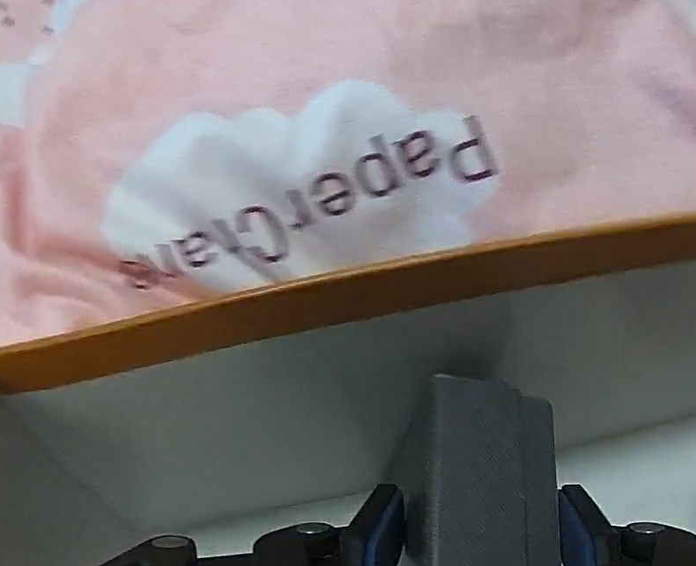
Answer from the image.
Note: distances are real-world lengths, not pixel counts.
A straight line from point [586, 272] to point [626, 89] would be 13.3 cm long.
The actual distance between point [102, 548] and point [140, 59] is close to 21.1 cm.
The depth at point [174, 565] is 8.8 cm.
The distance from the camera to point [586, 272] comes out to 14.9 cm.
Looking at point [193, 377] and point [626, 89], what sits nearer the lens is point [193, 377].
